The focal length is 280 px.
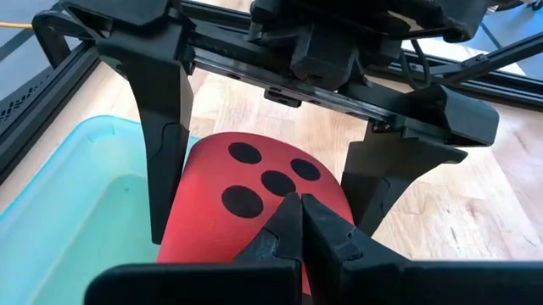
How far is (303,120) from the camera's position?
0.851 ft

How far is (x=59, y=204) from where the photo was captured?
0.568 ft

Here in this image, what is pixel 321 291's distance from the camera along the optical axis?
0.077 meters

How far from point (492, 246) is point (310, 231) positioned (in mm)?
234

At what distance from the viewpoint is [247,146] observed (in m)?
0.130

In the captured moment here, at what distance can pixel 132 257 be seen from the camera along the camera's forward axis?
172 mm

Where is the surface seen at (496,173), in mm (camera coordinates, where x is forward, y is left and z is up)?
(275, -226, -18)

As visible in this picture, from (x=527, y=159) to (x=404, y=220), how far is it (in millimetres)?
187

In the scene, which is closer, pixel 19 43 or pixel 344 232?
pixel 344 232

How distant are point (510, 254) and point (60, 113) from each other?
0.390 metres

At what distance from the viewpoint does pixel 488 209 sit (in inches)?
9.83

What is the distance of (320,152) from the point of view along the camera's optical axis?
0.800ft

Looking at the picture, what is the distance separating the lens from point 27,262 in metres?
0.158

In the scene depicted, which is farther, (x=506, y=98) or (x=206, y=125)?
(x=506, y=98)

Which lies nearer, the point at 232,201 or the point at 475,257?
the point at 232,201

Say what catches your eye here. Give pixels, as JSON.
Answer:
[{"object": "die", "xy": [254, 200]}]

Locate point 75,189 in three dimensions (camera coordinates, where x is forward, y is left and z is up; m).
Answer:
(0.182, 0.133, -0.023)

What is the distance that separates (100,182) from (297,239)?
0.577ft
